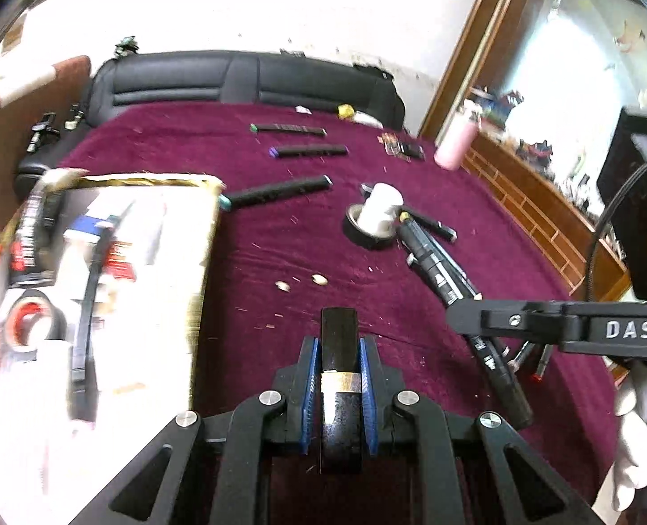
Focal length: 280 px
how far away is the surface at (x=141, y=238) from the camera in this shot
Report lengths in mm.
It's 179 mm away.
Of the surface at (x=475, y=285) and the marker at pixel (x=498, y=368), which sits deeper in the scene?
The surface at (x=475, y=285) lies farther out.
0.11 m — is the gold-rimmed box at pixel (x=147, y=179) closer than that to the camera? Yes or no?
no
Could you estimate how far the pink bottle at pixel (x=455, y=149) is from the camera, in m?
Roughly 0.555 m from the viewpoint.
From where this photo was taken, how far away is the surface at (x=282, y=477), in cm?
I'd estimate 12.1 cm.
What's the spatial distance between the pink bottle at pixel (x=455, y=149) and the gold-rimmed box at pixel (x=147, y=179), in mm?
About 616 mm, straight-line.
